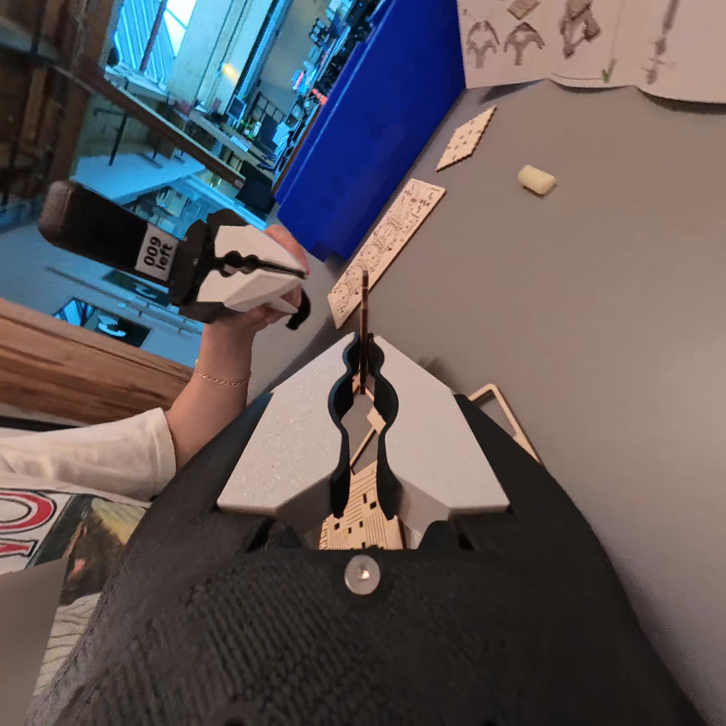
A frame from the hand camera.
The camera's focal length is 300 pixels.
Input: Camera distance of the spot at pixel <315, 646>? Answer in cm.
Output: 4.2 centimetres
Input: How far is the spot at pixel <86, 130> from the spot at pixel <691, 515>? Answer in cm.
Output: 642.9 centimetres
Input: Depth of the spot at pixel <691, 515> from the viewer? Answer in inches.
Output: 3.4 inches
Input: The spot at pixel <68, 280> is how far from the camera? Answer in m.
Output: 3.494 metres
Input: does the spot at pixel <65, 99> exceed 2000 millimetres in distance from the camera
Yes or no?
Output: yes
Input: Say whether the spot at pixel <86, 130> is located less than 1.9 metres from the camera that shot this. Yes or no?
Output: no
